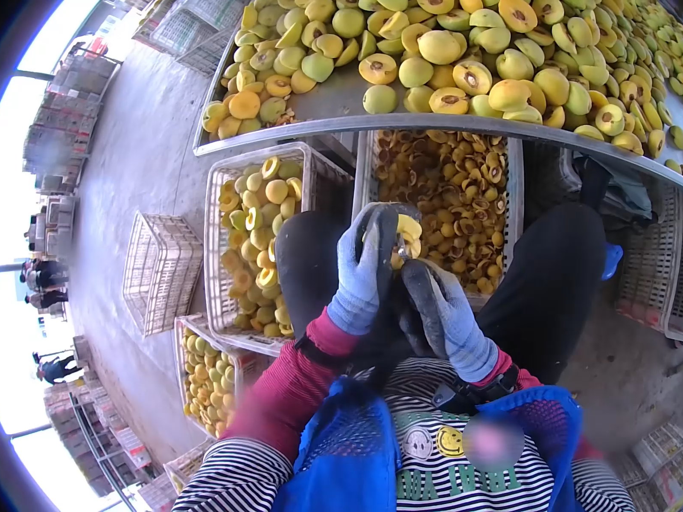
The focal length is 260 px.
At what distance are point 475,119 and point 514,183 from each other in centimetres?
22.6

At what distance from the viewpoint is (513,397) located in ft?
0.619

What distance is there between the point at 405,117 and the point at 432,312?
0.869 feet

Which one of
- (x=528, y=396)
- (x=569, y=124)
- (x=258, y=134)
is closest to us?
(x=528, y=396)

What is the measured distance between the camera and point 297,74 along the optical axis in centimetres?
41.6

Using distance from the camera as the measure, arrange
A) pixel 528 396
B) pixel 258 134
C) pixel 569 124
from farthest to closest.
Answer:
pixel 258 134 → pixel 569 124 → pixel 528 396

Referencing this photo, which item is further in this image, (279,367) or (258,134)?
(258,134)

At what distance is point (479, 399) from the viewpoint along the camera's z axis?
23.5cm

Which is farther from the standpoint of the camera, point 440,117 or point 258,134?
point 258,134

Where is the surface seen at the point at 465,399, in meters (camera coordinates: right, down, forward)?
(0.140, 0.167, 0.246)

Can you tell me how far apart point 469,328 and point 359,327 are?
0.113m

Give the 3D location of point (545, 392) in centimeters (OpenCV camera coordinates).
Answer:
(19.0, 13.1, 16.6)

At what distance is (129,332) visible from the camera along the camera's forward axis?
1611mm

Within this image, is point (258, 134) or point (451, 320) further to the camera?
point (258, 134)

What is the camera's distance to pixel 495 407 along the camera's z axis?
0.198 metres

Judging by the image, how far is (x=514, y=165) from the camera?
16.93 inches

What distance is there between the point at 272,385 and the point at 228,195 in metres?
0.605

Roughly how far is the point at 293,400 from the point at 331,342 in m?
0.090

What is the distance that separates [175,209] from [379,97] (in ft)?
4.324

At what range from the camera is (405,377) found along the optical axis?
0.312 m

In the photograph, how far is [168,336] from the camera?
1.318m

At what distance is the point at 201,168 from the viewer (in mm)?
1136

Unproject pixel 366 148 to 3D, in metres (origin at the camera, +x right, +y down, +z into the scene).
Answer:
(0.050, -0.234, 0.537)
